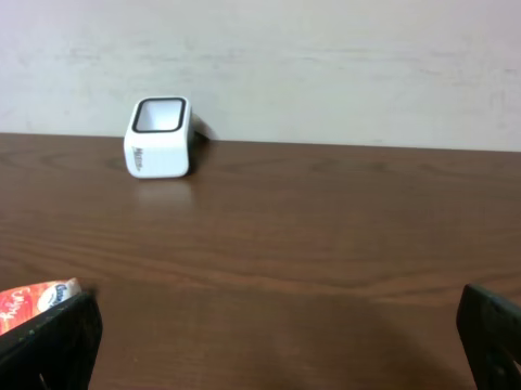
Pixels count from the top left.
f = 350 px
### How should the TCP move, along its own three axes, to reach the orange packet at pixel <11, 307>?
8.1 in left, then 4.8 in down, then 5.4 in forward

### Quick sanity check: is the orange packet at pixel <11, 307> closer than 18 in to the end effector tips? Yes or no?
Yes

